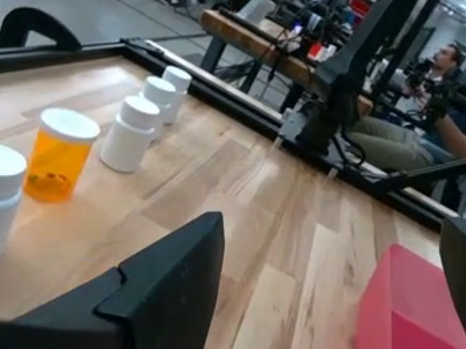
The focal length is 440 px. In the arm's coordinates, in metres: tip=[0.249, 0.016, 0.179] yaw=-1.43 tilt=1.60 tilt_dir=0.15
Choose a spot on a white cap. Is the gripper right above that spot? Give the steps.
White cap: at (68, 124)
Spot straight below the gripper: below the picture
Offset right in the picture ≈ -0.158 m
Offset up in the picture ≈ 0.237 m
Picture right, in the arm's axes = (cos(yaw), sin(yaw)) = (cos(-1.43), sin(-1.43)) = (0.140, -0.990)
Picture up, in the arm's axes = (-sin(yaw), cos(yaw)) = (0.990, 0.140)
Move = offset right · picture right + offset up · picture up = -0.158 · (0.140, -0.990) + 0.237 · (0.990, 0.140) = (0.213, 0.190) m
Goal = tip + move = (0.249, 0.016) + (0.213, 0.190) = (0.462, 0.206) m
Distance to move = √(0.213² + 0.190²) = 0.285 m
Lined up (within 0.02 m)? 0.285 ≥ 0.02, so no
